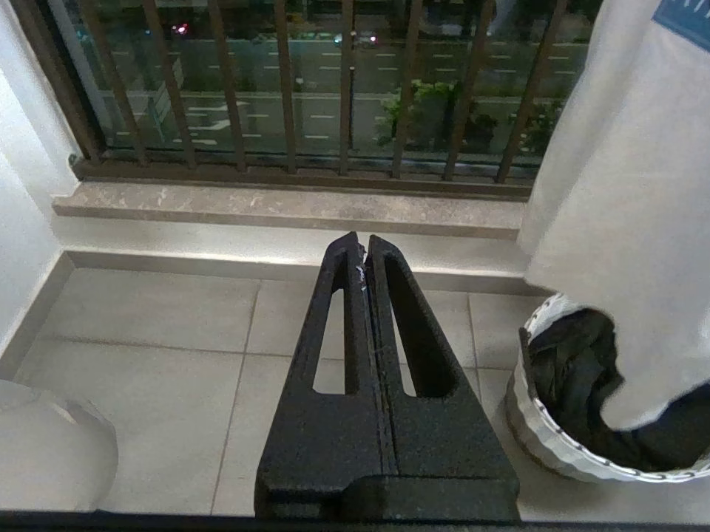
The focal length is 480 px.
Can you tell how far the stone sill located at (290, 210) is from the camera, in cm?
Roughly 118.9 centimeters.
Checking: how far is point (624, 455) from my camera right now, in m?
That's 0.867 meters.
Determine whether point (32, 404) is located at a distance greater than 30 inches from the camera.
nope
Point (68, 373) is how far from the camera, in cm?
Somewhere near 117.9 centimeters.
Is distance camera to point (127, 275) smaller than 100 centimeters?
nope
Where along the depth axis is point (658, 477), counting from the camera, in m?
Somewhere near 0.796 meters.
